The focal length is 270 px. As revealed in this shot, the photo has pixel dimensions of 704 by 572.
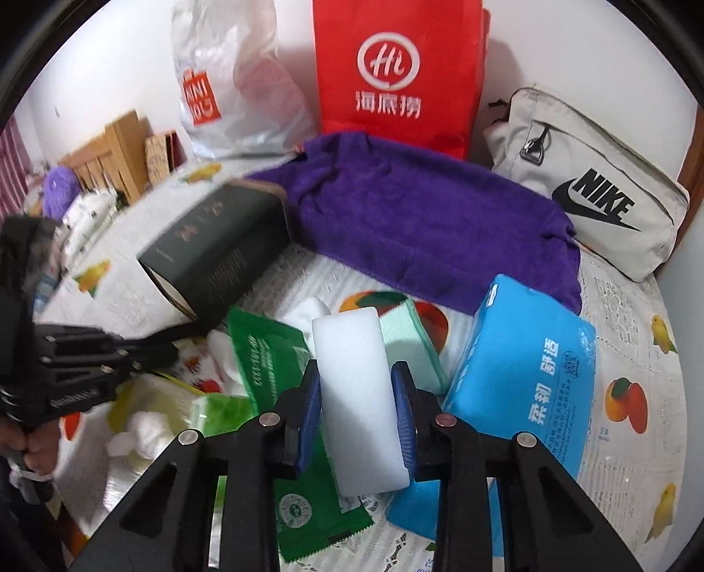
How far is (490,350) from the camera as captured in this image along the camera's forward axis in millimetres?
127

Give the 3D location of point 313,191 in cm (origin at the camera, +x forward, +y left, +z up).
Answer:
(29.6, 5.1, 12.6)

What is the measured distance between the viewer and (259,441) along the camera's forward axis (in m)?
0.07

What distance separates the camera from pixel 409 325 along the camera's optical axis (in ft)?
0.58

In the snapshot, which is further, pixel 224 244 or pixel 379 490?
pixel 224 244

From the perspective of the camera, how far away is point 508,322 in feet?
0.44

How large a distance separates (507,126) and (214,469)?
1.469ft

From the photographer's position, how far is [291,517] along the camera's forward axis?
84 mm

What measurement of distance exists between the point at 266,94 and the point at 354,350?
1.288ft

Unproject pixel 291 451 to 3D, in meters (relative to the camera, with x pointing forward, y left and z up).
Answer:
(0.066, 0.019, -0.043)

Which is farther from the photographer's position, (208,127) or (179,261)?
(208,127)

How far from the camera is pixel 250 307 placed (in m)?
0.21

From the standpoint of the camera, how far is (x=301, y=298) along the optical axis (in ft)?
0.71

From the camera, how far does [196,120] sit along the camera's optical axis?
31.5cm

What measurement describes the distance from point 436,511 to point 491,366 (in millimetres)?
74

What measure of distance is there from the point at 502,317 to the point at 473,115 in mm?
310

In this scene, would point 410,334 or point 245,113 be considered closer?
point 410,334
